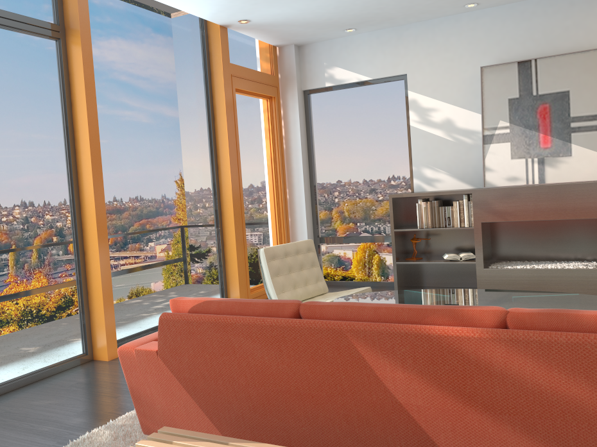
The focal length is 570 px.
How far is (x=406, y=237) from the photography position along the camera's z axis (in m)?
6.67

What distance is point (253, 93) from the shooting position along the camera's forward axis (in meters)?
6.88

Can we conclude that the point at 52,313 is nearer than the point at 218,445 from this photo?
No

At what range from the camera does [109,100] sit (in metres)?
5.02

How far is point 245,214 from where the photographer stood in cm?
673

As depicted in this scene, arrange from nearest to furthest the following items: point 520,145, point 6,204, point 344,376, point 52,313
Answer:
point 344,376
point 6,204
point 52,313
point 520,145

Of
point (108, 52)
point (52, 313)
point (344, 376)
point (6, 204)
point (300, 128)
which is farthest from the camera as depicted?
point (300, 128)

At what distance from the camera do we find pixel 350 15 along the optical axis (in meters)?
6.19

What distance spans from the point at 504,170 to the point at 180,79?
3.53 m

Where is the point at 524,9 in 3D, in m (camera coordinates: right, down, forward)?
(2.43, -2.31, 6.09)

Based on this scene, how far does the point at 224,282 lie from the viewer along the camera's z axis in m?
6.40

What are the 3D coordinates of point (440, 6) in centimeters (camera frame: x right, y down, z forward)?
(153, -234, 606)

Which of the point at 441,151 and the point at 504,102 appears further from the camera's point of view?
the point at 441,151

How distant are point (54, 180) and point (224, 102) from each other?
2.32 metres

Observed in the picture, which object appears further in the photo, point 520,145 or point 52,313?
point 520,145

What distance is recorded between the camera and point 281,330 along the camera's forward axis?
216 cm

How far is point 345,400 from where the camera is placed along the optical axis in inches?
83.3

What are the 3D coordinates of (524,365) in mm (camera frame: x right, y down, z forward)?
(703, 443, 1775)

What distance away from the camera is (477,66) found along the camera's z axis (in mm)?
6364

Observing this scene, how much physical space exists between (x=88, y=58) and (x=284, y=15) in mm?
2283

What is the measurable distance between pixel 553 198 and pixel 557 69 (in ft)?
4.63

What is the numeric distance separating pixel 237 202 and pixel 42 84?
2.52 m

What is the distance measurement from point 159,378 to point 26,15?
322cm
